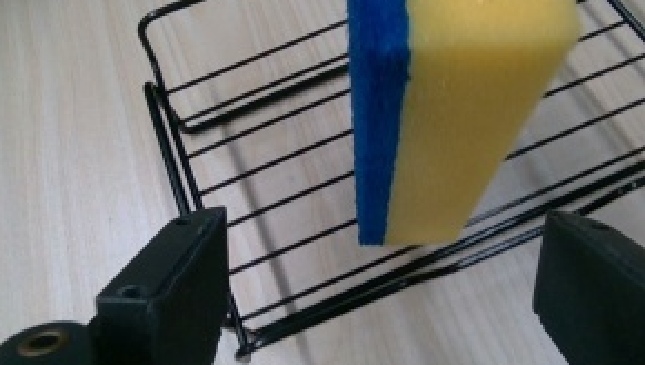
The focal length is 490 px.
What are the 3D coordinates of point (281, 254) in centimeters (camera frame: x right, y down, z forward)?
(-1.8, 3.2, 21.1)

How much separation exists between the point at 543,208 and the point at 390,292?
0.244ft

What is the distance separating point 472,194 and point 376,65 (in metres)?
0.057

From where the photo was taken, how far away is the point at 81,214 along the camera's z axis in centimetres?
23.4

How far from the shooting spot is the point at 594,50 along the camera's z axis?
0.761 feet

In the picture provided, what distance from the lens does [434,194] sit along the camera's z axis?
0.123 meters

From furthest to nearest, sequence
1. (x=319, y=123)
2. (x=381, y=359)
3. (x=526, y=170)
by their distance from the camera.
(x=319, y=123) → (x=526, y=170) → (x=381, y=359)

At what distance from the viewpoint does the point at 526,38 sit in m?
0.076

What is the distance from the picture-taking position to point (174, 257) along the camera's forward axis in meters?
0.080

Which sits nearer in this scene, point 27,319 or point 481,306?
point 481,306

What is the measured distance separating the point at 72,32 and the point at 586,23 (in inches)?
11.05

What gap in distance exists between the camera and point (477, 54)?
0.252ft

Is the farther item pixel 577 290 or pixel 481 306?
pixel 481 306

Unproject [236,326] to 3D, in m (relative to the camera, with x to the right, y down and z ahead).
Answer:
(-0.030, 0.050, 0.168)

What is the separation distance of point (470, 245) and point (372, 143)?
0.118 metres

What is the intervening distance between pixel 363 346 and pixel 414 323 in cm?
2.2

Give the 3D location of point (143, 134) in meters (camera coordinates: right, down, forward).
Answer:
(-0.091, -0.024, 0.249)

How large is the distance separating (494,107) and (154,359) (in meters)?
0.071

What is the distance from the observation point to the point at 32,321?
8.46 inches

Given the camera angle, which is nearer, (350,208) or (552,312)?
(552,312)

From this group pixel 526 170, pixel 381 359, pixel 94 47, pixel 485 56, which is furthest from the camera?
pixel 94 47

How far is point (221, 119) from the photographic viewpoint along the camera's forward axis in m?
0.244

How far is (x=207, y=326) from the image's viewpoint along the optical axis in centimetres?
8.8
